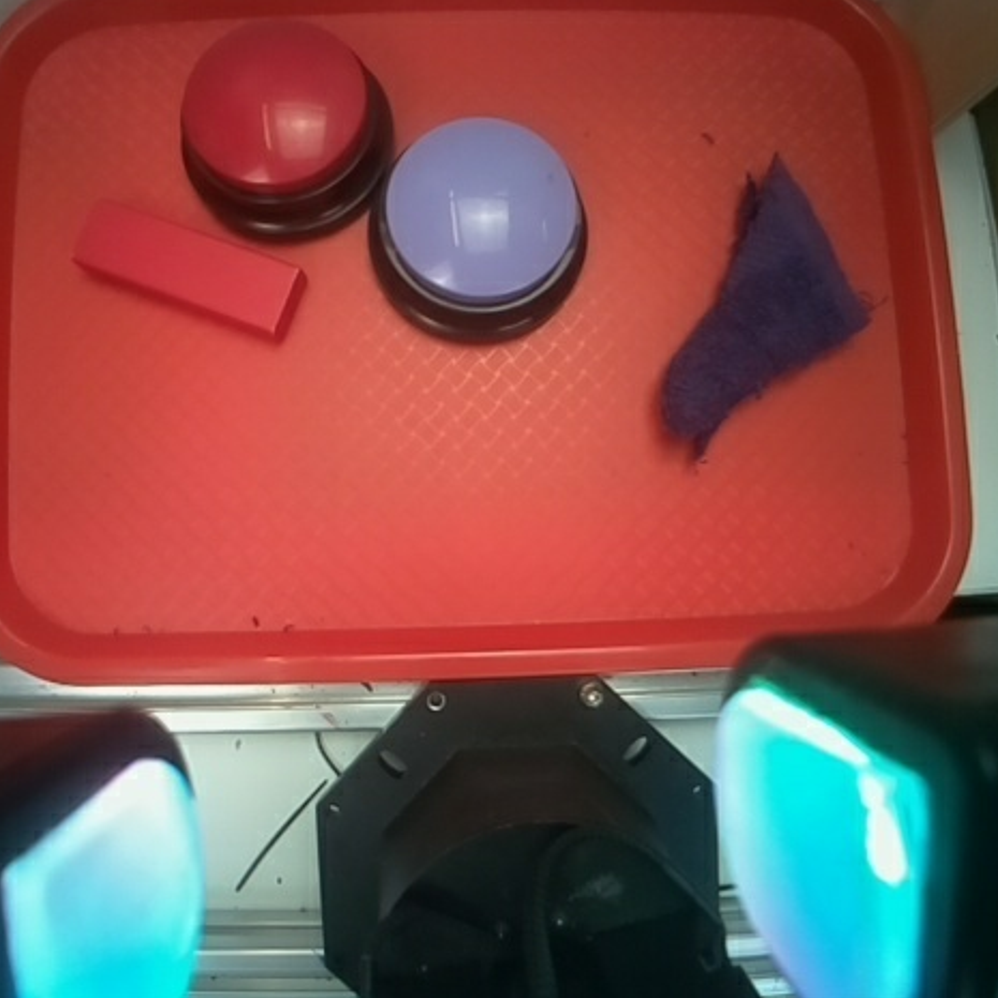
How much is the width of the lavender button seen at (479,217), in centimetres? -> 7.7 centimetres
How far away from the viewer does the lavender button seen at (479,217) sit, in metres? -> 0.262 metres
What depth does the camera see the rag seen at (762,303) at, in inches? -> 11.1 inches
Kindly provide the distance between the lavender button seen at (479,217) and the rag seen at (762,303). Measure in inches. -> 4.7 inches
